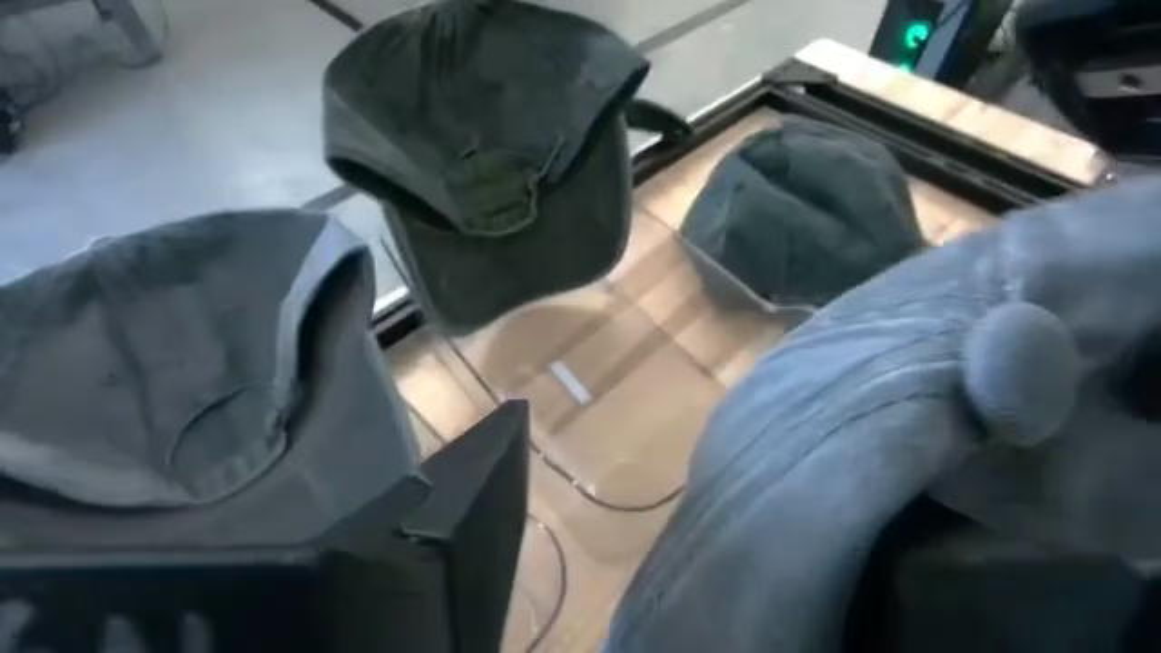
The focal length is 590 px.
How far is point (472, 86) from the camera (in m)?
0.39
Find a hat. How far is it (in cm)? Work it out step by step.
Location: (481, 89)
Edge pixels: (376, 196), (636, 90)
Size in the image = sqrt((636 - 376)**2 + (196 - 90)**2) = 281 px
Real size ~ 17.3 cm
Distance from the camera = focal length * real size / size in the image = 590 * 17.3 / 281 = 36.3 cm
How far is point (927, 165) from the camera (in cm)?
56.6
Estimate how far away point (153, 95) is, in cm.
221.8
